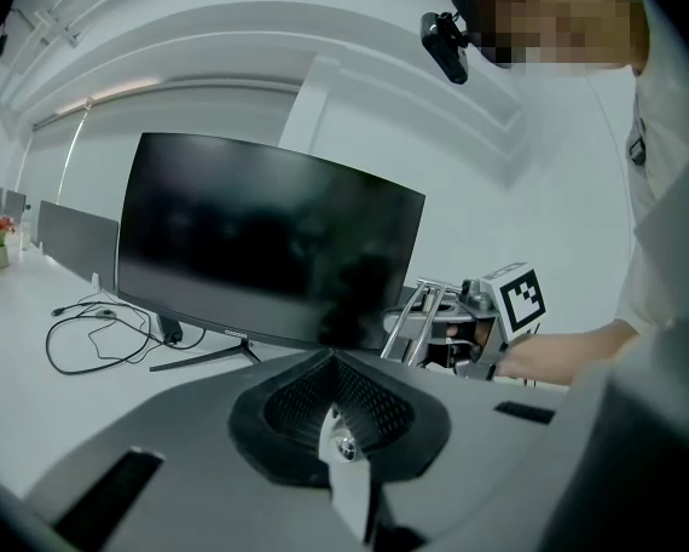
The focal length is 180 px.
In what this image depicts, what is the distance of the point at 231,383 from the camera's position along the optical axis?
63mm

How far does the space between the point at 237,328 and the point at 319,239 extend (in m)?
0.24

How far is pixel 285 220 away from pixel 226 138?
193 millimetres

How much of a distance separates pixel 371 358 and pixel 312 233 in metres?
0.26

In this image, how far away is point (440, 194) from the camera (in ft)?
1.94

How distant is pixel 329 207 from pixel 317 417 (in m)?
0.30

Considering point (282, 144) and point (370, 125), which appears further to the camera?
point (370, 125)

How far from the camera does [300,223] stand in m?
0.30

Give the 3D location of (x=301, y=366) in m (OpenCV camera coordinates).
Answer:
(-0.021, 0.045, 0.084)

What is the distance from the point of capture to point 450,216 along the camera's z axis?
0.61 meters

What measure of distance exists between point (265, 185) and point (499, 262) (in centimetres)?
94.5

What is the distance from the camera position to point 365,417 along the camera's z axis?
0.08 metres

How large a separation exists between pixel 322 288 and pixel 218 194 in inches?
10.00

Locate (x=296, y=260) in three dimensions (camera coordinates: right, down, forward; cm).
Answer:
(-8.5, -2.7, 31.6)

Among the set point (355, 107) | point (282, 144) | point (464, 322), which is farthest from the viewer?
point (355, 107)

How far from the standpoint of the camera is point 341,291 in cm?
34.8

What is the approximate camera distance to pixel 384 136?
52.2 cm

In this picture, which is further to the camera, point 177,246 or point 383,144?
point 383,144

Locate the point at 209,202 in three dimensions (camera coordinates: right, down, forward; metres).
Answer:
(-0.234, -0.126, 0.256)

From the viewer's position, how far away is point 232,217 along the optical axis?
27.2 cm

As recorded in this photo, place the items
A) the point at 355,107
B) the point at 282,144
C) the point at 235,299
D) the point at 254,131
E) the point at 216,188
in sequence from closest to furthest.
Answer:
the point at 216,188 → the point at 235,299 → the point at 282,144 → the point at 355,107 → the point at 254,131

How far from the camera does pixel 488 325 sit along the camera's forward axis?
0.558 ft
